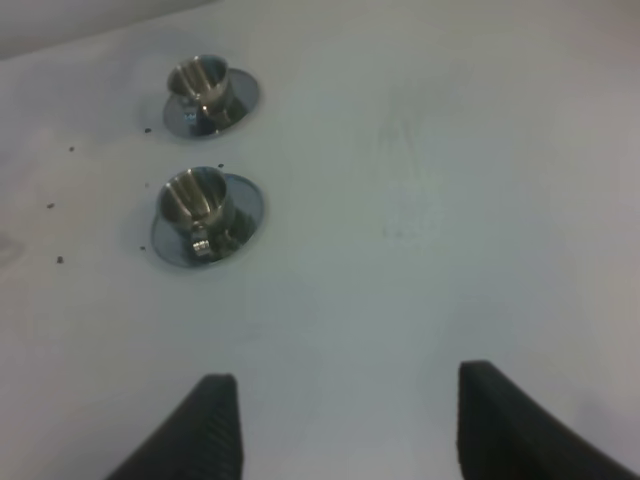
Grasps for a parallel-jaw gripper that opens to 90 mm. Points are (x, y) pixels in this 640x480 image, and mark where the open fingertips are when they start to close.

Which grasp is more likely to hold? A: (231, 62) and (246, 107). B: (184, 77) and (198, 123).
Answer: B

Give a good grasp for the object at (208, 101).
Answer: [[159, 109], [247, 73]]

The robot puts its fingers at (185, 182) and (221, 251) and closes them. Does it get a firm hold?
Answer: Yes

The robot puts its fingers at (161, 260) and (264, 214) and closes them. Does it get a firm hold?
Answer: Yes

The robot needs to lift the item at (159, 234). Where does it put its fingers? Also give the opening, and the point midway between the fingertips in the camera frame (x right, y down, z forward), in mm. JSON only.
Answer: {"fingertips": [[162, 258], [262, 204]], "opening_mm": 86, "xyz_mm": [-80, -10, 461]}

